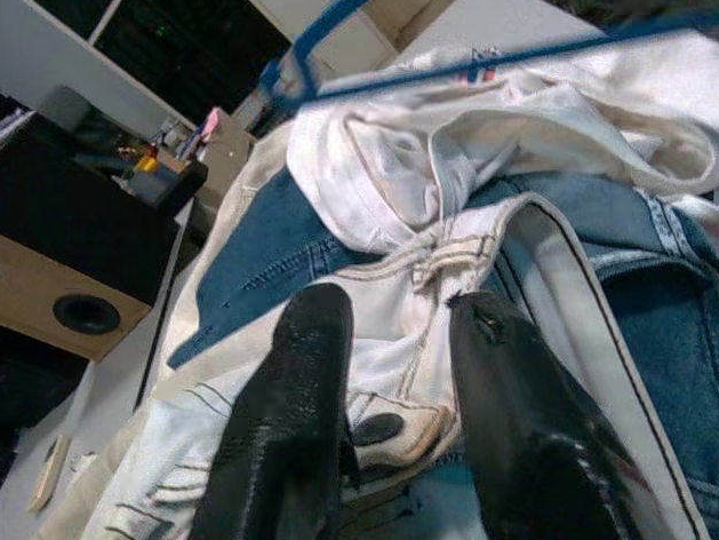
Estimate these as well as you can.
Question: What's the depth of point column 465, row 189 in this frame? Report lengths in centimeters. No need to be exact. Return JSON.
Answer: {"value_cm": 22}

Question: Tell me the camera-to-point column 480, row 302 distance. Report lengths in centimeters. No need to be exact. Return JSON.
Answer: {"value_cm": 9}

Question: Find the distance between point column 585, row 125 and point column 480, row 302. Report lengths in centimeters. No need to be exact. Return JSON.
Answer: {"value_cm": 16}

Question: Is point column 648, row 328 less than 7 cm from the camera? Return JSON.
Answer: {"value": false}

